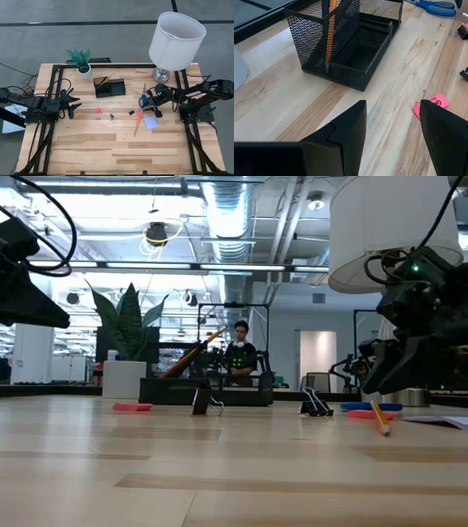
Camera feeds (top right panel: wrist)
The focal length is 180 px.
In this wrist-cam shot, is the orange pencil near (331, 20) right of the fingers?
no
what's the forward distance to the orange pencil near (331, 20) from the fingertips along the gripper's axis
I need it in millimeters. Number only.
121
